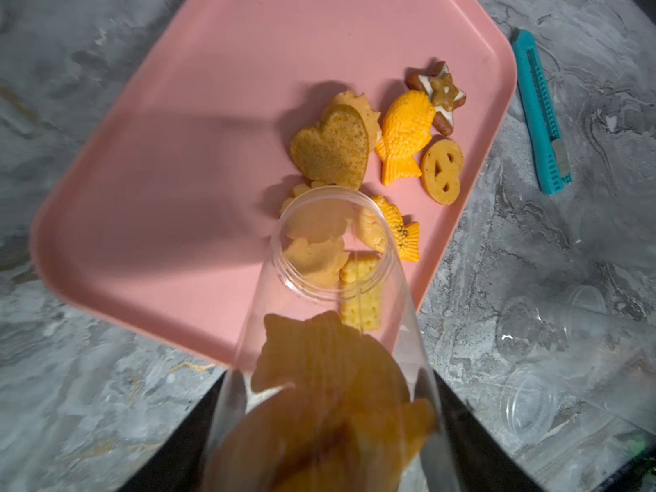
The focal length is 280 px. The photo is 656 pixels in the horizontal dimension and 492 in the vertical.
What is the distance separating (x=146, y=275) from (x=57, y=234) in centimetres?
4.3

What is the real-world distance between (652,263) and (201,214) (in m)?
0.524

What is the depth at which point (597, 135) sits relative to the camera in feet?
0.971

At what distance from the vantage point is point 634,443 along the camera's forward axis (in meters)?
0.350

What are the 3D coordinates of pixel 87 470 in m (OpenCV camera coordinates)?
(-0.128, 0.112, 0.154)

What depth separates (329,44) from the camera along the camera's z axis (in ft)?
0.594

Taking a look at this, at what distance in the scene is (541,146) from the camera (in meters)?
0.251

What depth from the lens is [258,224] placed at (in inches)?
6.77

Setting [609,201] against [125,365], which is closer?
[125,365]

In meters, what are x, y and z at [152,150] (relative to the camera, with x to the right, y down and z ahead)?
(-0.096, -0.049, 0.151)

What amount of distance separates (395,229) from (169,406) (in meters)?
0.174

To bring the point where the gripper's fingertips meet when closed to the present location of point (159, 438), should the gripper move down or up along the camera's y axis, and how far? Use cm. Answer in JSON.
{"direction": "down", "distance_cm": 5.7}

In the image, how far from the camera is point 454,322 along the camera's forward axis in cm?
23.7

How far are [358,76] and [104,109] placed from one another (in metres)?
0.154

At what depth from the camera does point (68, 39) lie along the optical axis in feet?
0.447

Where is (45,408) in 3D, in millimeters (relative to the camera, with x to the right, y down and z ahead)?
(-143, 77, 146)

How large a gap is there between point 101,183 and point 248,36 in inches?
4.51

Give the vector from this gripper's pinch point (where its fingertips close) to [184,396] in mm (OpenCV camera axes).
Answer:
(-86, 37, 70)

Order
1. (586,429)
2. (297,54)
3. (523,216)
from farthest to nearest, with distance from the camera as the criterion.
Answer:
(586,429) → (523,216) → (297,54)

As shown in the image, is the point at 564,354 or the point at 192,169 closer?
the point at 192,169

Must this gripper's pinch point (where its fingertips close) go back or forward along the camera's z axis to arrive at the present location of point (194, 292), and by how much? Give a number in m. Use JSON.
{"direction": "forward", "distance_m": 0.065}

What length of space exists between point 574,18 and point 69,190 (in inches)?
17.89

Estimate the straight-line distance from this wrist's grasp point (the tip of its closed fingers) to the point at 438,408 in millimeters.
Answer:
37

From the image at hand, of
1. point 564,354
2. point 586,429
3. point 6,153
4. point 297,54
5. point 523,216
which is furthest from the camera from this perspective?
point 586,429

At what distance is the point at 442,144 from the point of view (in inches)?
8.32

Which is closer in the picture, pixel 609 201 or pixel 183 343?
pixel 183 343

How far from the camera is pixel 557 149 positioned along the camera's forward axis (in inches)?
9.94
